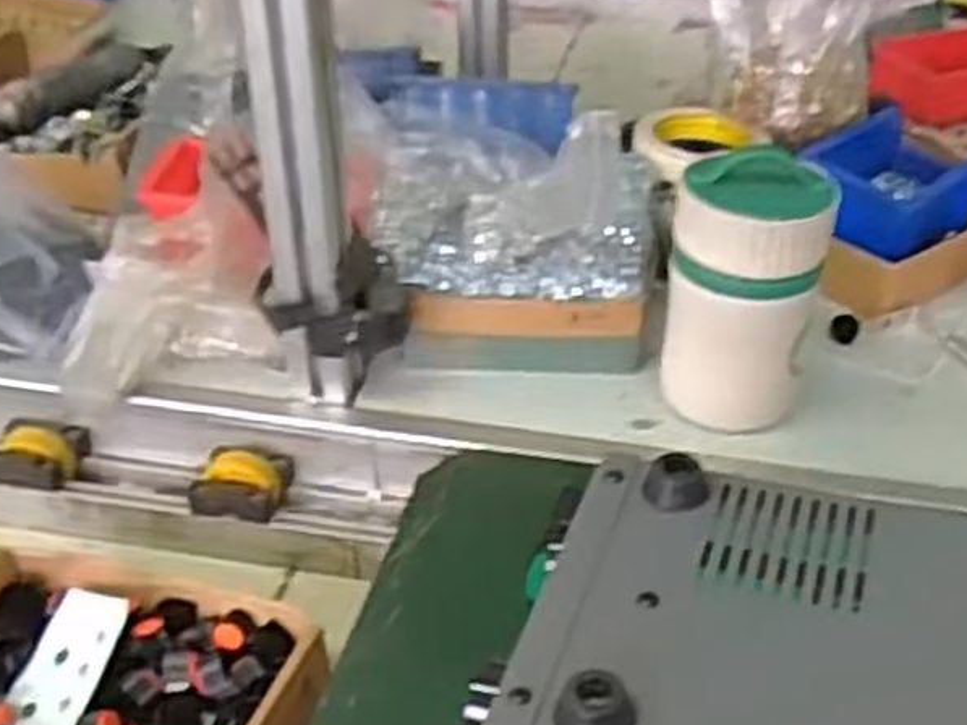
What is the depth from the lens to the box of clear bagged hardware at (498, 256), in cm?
84.8
